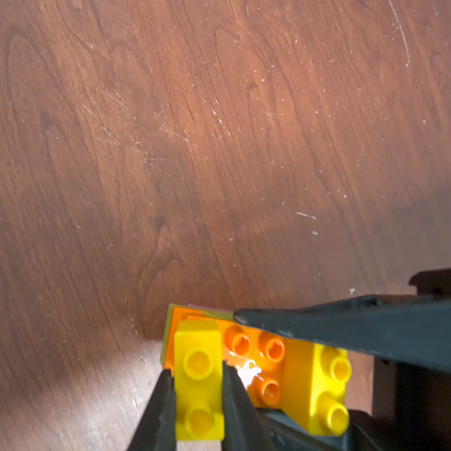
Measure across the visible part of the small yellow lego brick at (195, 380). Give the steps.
Real size ~ 1.4 cm
Edge pixels: (174, 381), (222, 379)
Size in pixels = sqrt((222 - 174)**2 + (381 - 379)**2) = 48 px
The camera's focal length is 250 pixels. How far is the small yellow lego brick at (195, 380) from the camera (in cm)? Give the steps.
Distance = focal length * real size / size in pixels = 250 * 1.4 / 48 = 7.3 cm
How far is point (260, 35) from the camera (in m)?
0.215
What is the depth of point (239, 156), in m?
0.196
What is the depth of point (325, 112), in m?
0.225
